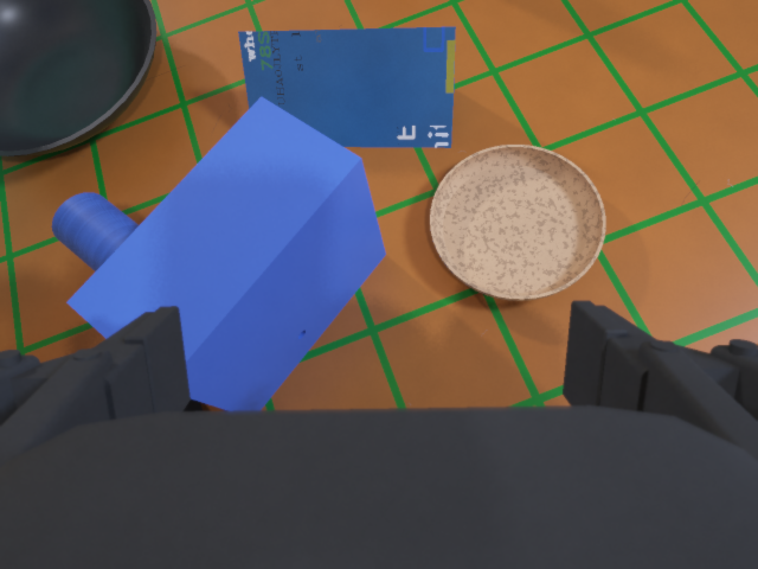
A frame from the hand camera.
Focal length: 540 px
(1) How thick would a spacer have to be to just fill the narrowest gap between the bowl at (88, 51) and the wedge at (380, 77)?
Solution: 5.4 centimetres
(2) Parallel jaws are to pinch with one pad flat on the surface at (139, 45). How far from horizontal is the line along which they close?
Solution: 52°
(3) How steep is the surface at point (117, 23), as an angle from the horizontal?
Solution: 37°
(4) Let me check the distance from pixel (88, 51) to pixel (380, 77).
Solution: 19.6 centimetres
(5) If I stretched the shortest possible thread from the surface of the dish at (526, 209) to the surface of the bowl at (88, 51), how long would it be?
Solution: 16.9 centimetres
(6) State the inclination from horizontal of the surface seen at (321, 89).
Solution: 48°
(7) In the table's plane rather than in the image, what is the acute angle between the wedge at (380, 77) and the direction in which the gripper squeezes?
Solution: 6°
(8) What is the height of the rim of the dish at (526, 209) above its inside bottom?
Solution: 0.9 centimetres
